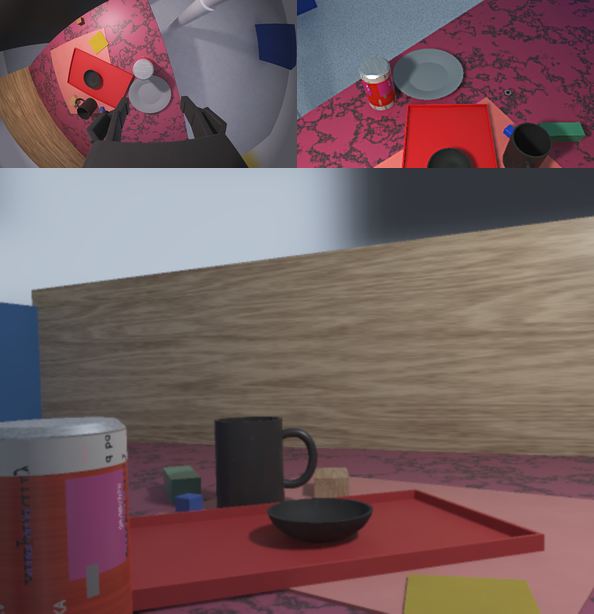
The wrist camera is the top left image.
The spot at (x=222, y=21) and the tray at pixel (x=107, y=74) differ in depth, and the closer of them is the tray at pixel (x=107, y=74).
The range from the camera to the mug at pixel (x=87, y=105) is 17.3 inches.
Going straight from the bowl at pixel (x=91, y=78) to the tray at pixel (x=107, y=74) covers 3.5 inches.
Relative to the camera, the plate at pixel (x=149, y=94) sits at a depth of 19.2 inches.
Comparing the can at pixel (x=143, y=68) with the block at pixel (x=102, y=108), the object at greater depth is the block.
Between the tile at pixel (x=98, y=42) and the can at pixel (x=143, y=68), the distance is 9.9 inches.
